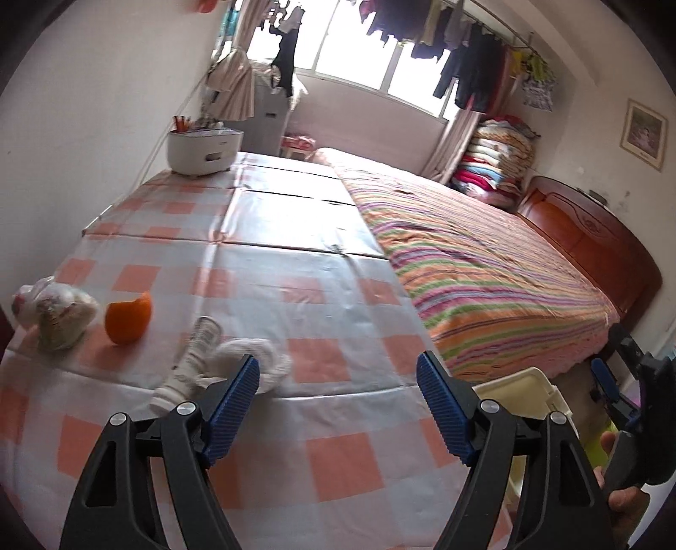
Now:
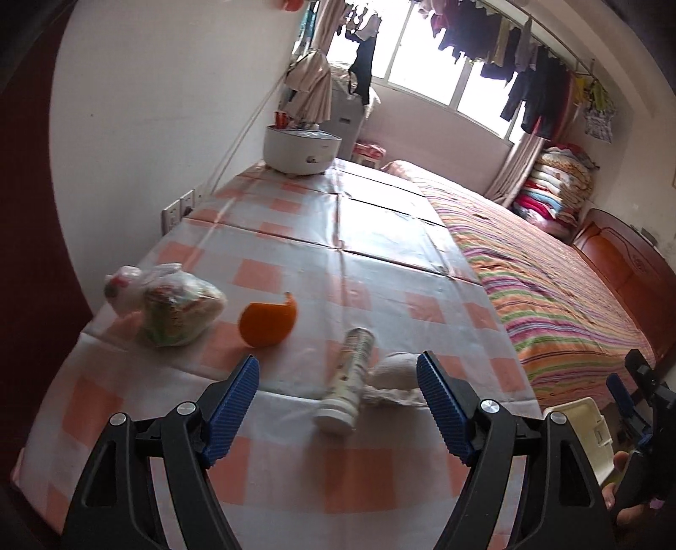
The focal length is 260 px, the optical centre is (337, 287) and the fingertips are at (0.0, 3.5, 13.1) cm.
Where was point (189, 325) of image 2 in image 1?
[66, 329]
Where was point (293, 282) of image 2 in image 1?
[165, 280]
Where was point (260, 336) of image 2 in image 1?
[119, 333]
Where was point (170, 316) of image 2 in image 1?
[50, 323]
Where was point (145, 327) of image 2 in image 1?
[40, 335]
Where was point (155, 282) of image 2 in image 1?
[41, 295]
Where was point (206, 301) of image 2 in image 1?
[77, 306]
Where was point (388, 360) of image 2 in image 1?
[215, 347]
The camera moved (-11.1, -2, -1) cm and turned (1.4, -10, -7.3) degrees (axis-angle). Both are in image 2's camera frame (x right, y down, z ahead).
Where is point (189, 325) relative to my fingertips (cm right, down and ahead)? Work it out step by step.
Same point in image 1: (66, 329)
Lens distortion: too large to triangulate
Estimated depth ~ 19.8 cm
Right of the camera ~ -12.9 cm
Down from the camera ~ 3.2 cm
Offset = (right, down, depth) - fingertips = (-12.9, 3.2, 19.8) - (0.0, 3.5, 13.1) = (-12.9, -0.3, 6.7) cm
Would closing now pinch that exact spot? no
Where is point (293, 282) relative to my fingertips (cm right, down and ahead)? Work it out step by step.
Same point in image 1: (165, 280)
Lens distortion: too large to triangulate
Estimated depth ~ 31.8 cm
Right of the camera = (x - centre x) * depth / focal length = (293 - 337) * 31.8 / 260 = -5.4 cm
Down from the camera = (y - centre y) * depth / focal length = (282 - 287) * 31.8 / 260 = -0.6 cm
Offset = (right, down, depth) - fingertips = (-5.4, -0.6, 31.8) - (0.0, 3.5, 13.1) = (-5.4, -4.1, 18.7) cm
Would closing now pinch that exact spot? no
